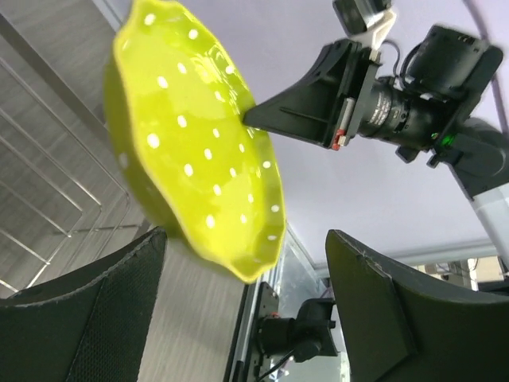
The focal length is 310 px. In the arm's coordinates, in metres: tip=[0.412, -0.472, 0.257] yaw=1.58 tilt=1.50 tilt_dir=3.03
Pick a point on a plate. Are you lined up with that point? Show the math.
Plate: at (191, 143)
Where the gripper would land if lowered straight down: (7, 295)
Gap right in the picture ≈ -0.004 m
Gap up in the picture ≈ 0.070 m
Picture right, in the arm's axes = (cos(yaw), sin(yaw)) = (cos(1.58), sin(1.58)) = (-0.009, 1.000)
Picture up, in the arm's axes = (-sin(yaw), cos(yaw)) = (-1.000, -0.009)
Move = gap right × picture right + gap up × picture up = -0.004 × (-0.009, 1.000) + 0.070 × (-1.000, -0.009) = (-0.070, -0.005) m
New position = tip + move = (0.412, -0.472) + (-0.070, -0.005) = (0.342, -0.477) m
Distance to move = √((-0.070)² + (-0.005)²) = 0.070 m
Lined up (within 0.02 m)? 0.070 ≥ 0.02, so no
